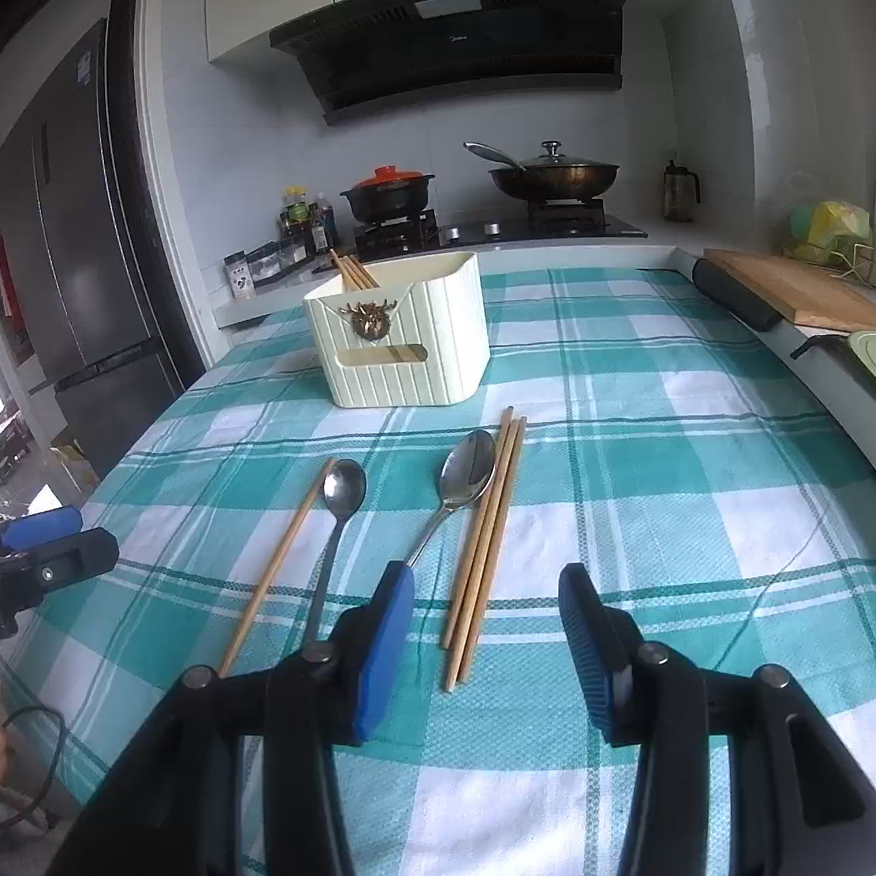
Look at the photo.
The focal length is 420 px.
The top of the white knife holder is 12 cm above the table.
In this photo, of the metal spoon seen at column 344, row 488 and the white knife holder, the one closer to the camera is the metal spoon.
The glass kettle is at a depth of 92 cm.
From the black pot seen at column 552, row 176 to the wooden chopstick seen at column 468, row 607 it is 90 cm.
